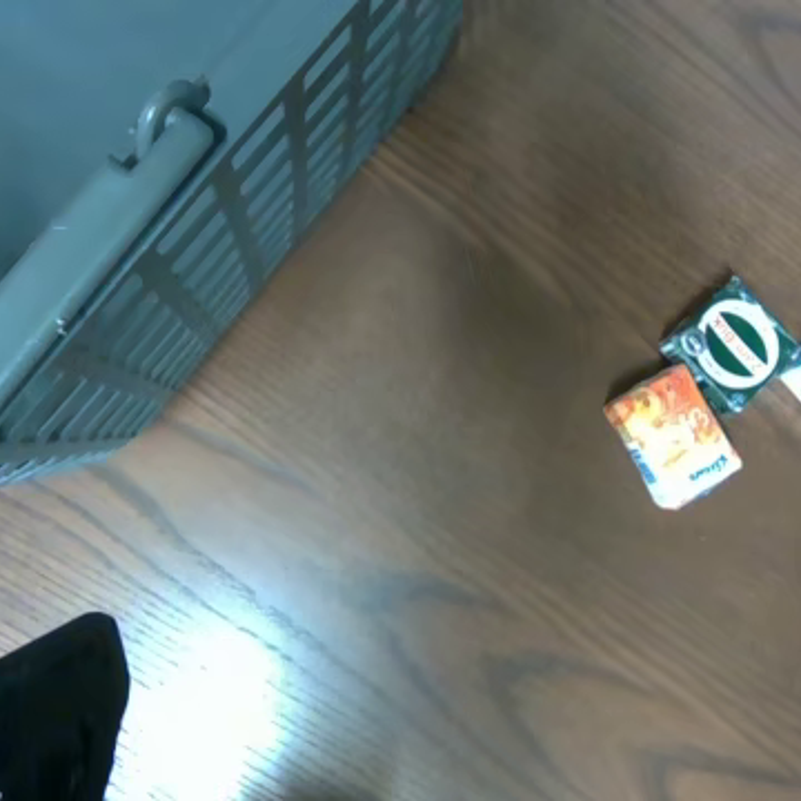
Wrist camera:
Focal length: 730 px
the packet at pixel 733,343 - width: 6.2 centimeters
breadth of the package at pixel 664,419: 5.5 centimeters
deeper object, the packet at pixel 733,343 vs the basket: the packet
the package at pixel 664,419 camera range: 42.9 centimeters
